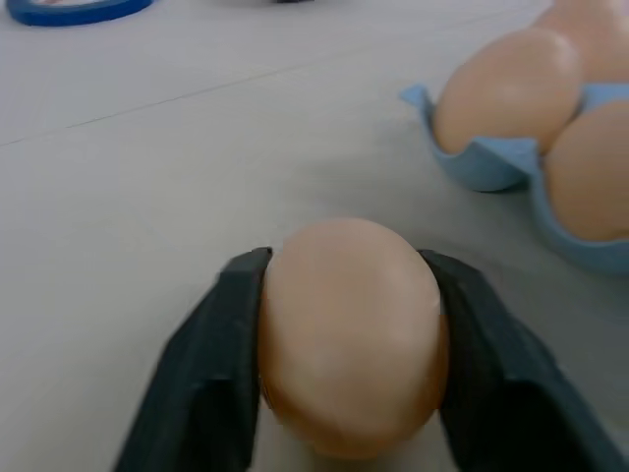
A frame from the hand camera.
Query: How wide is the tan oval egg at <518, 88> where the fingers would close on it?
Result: 0.04 m
